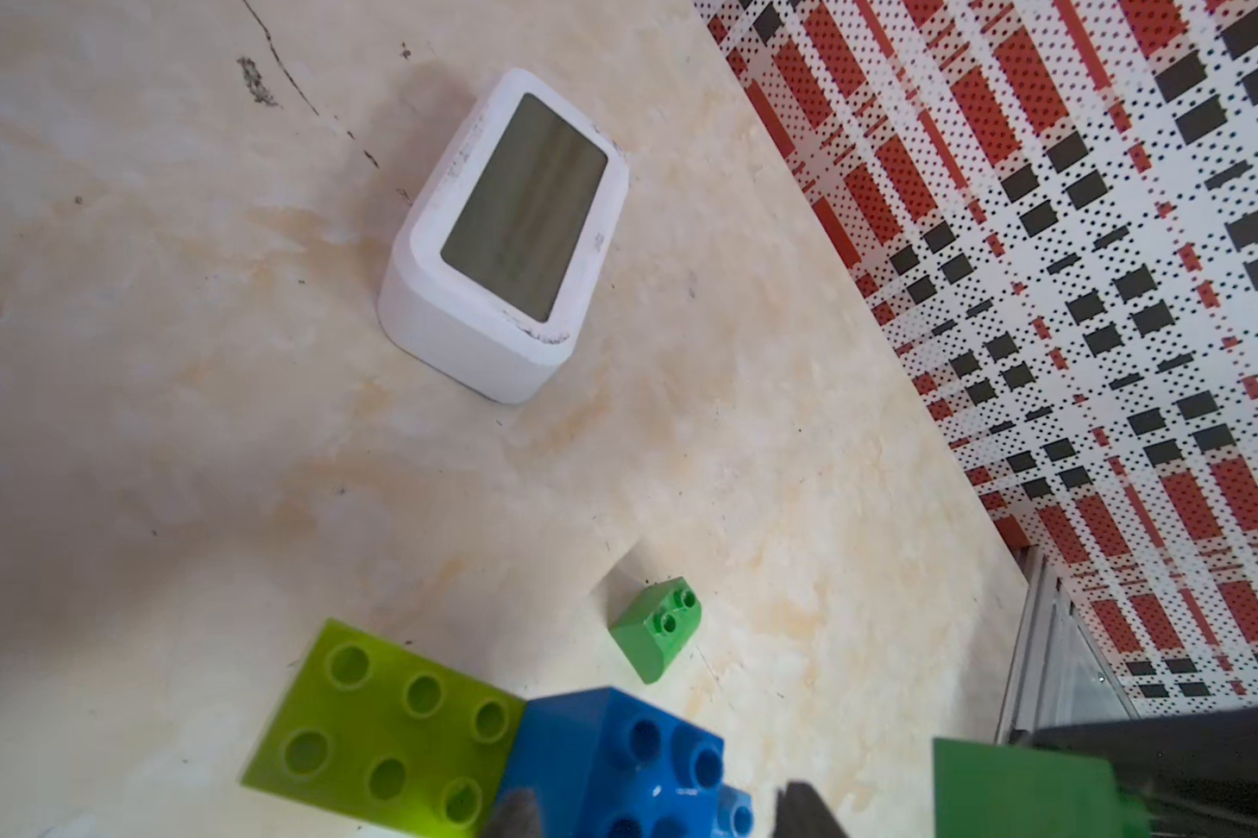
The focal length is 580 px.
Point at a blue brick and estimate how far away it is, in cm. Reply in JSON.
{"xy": [622, 769], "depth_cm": 10.9}
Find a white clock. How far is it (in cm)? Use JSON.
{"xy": [501, 245], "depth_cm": 23.7}
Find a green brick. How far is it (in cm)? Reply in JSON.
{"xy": [386, 744], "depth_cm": 11.9}
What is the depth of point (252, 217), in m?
0.225
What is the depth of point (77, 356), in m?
0.183
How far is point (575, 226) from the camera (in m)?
0.263
